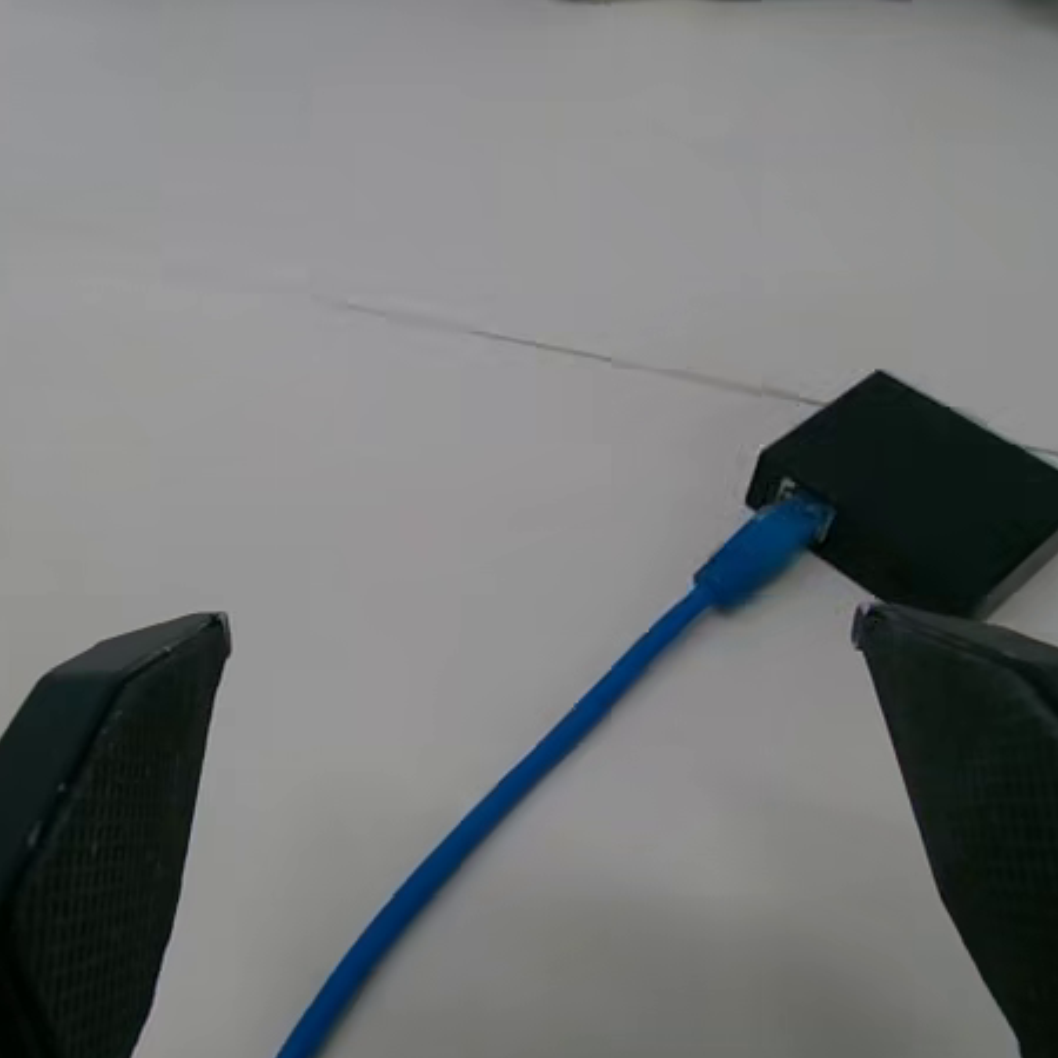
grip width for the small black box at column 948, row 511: 55 mm
